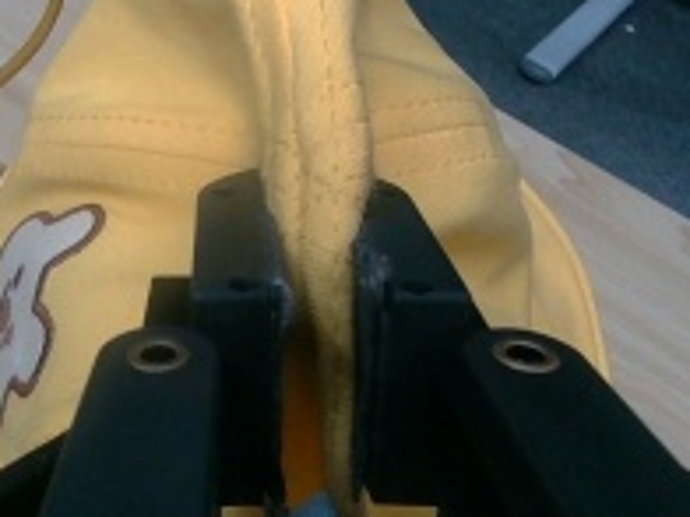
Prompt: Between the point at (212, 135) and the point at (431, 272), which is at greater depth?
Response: The point at (212, 135) is deeper.

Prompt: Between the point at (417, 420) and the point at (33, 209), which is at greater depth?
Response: The point at (33, 209) is deeper.

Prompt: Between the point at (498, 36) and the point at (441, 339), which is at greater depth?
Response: The point at (498, 36) is deeper.

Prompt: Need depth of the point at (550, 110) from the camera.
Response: The point at (550, 110) sits about 146.6 cm away.

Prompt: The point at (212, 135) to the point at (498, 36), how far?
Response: Estimated: 153.3 cm.

